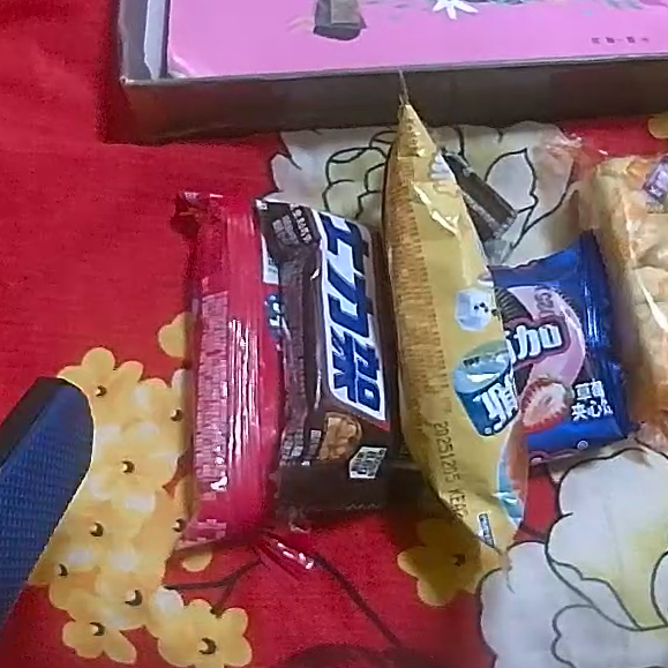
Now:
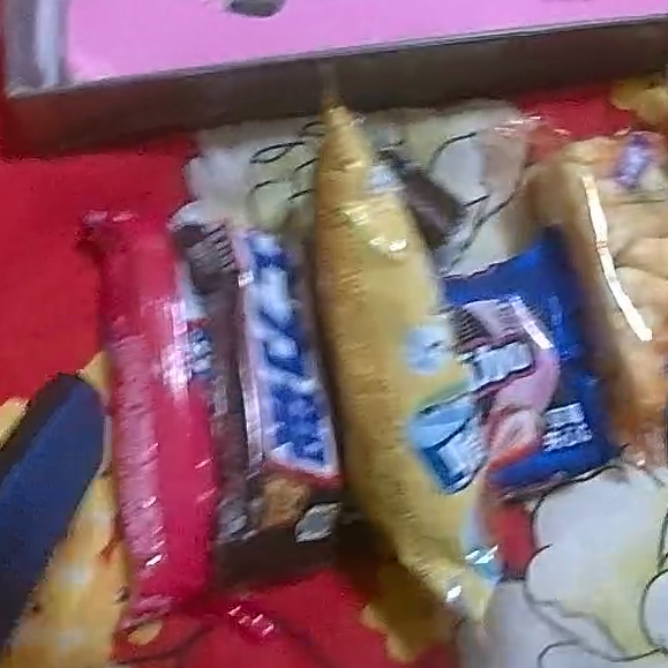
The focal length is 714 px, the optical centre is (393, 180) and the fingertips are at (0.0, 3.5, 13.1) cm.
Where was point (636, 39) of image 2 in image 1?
out of view
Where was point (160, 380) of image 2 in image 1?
[238, 332]
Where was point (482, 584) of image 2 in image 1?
[509, 525]
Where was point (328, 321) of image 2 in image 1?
[389, 285]
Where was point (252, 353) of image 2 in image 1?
[320, 308]
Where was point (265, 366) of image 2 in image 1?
[331, 321]
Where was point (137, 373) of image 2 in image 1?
[218, 324]
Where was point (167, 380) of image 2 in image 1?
[244, 332]
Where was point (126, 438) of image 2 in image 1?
[202, 379]
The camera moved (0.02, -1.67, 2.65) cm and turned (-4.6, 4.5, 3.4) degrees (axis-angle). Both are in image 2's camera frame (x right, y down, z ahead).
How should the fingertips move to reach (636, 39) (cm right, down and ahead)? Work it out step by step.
In image 1: out of view, so can't triangulate
Depth by eye ~ 19.8 cm
Right of the camera ~ 7.1 cm
Down from the camera ~ -4.1 cm
From the fingertips = (right, down, depth) - fingertips = (7.1, -4.1, 19.8) - (0.0, 3.5, 13.1) = (7.1, -7.6, 6.7) cm
Would closing now pinch that exact spot? no
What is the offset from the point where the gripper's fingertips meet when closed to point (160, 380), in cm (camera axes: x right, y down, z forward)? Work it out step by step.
In image 1: (238, 332)
Lens distortion: too large to triangulate
Depth by eye ~ 14.3 cm
Right of the camera ~ -5.0 cm
Down from the camera ~ 4.3 cm
From the fingertips = (right, down, depth) - fingertips = (-5.0, 4.3, 14.3) - (0.0, 3.5, 13.1) = (-5.0, 0.8, 1.2) cm
Would closing now pinch that exact spot? maybe
